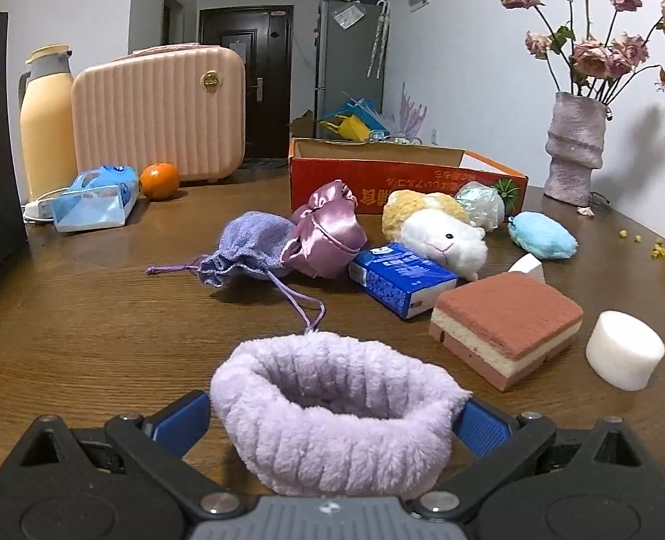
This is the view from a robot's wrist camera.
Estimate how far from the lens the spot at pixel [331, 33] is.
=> 263.4 cm.
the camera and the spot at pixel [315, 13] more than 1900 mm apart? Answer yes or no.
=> Yes.
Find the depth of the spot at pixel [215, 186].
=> 59.3 cm.
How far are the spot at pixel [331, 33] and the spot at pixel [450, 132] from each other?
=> 163.1 cm.
